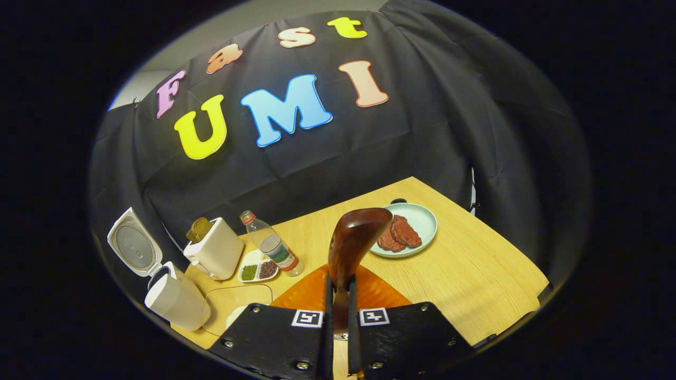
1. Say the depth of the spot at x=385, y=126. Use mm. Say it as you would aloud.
six hundred ninety-seven millimetres
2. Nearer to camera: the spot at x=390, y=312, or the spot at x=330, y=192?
the spot at x=390, y=312
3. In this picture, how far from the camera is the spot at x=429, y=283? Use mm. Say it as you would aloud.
two hundred fifty millimetres
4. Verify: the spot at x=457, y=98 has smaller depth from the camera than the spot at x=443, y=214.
no
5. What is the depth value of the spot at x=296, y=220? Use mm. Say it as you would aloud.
six hundred sixty-eight millimetres
